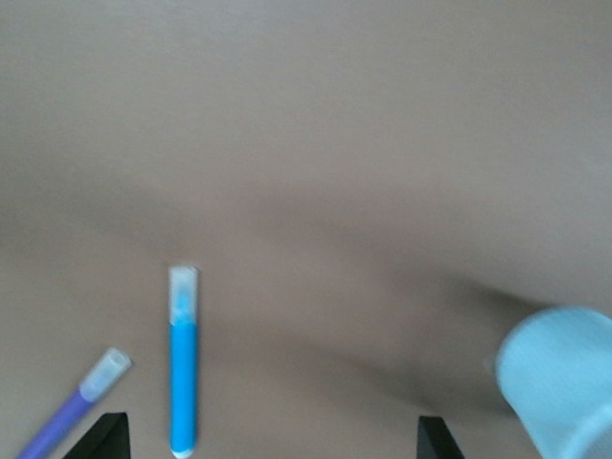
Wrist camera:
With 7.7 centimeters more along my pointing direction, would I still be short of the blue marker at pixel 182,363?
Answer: yes
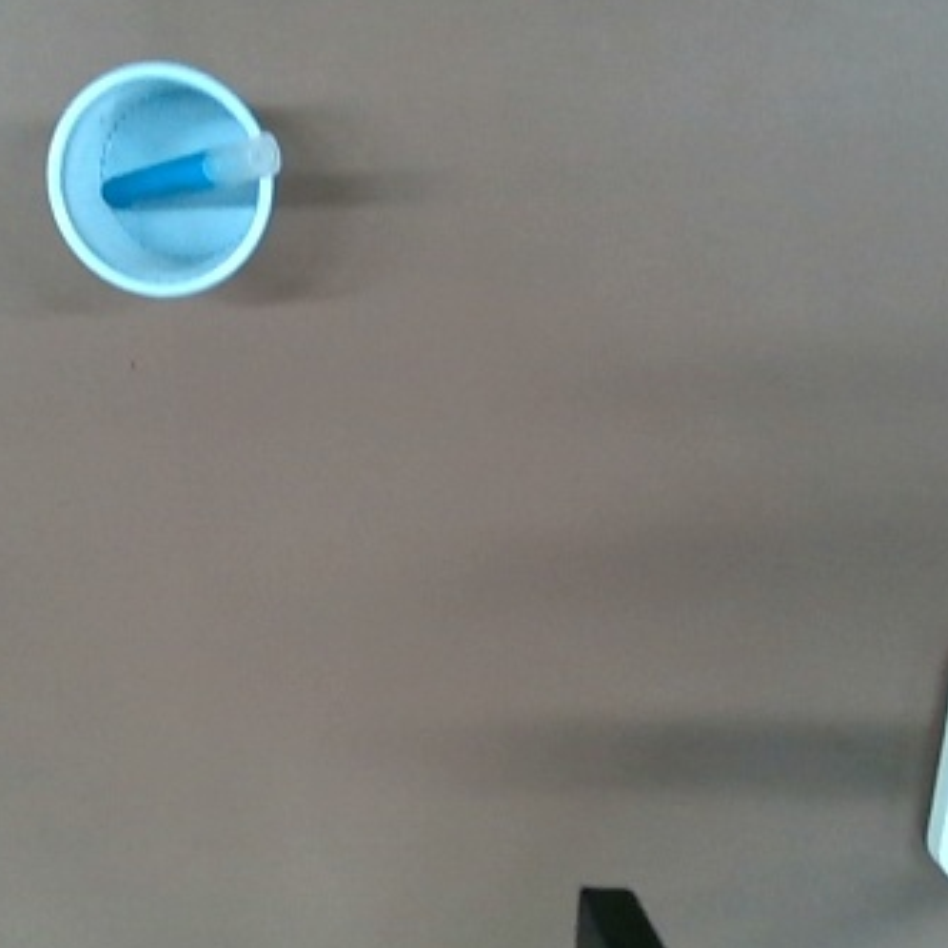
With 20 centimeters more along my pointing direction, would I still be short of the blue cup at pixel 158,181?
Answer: yes
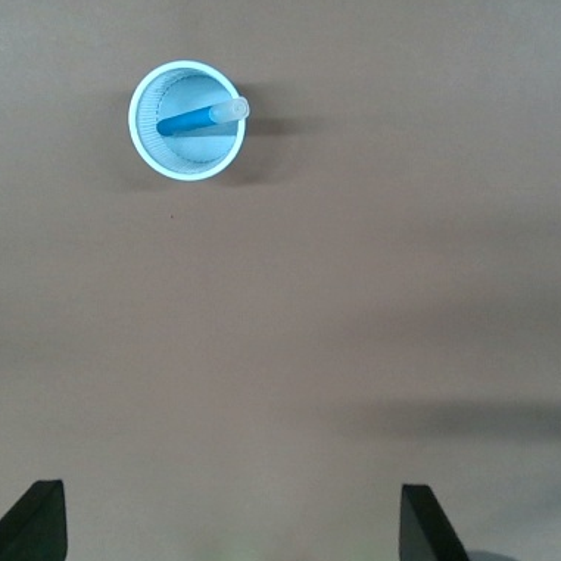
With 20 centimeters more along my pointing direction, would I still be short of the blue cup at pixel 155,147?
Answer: yes
